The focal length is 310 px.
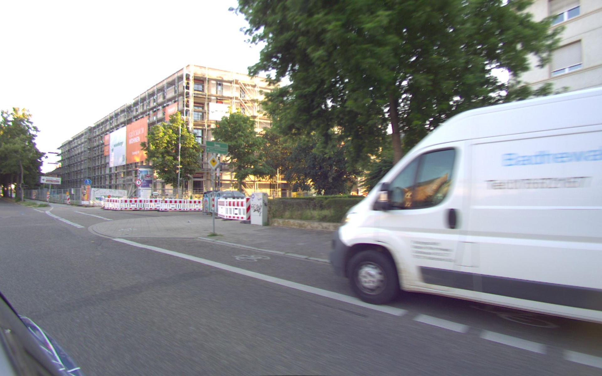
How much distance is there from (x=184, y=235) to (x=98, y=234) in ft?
10.0

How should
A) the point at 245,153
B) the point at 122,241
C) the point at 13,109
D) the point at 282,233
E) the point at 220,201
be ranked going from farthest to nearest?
the point at 13,109 > the point at 245,153 > the point at 220,201 > the point at 282,233 > the point at 122,241

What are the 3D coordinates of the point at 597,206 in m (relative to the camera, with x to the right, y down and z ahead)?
(2.60, 0.16, 2.70)

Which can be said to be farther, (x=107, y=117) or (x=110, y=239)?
(x=107, y=117)

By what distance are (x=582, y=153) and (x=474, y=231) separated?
114 centimetres

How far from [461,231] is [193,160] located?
102ft

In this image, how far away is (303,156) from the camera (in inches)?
1094

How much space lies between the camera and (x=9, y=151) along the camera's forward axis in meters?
51.3

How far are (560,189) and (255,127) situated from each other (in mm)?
24190

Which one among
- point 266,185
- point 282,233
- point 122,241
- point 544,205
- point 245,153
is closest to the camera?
point 544,205

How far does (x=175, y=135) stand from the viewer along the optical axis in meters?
32.3

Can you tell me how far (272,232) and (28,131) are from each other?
6703cm

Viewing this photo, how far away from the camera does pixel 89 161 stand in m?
65.8

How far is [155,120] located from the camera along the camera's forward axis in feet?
147

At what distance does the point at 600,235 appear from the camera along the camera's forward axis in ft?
8.79

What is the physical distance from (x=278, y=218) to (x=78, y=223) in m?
10.1

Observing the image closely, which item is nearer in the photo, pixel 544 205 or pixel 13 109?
pixel 544 205

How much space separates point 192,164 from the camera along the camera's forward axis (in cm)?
3228

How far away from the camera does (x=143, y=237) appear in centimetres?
1031

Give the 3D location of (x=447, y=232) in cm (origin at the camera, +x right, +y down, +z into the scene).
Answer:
(167, 49, 345)

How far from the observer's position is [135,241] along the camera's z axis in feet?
31.5

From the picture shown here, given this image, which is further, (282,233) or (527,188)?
(282,233)

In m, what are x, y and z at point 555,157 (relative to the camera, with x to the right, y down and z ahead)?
(2.43, -0.27, 2.94)
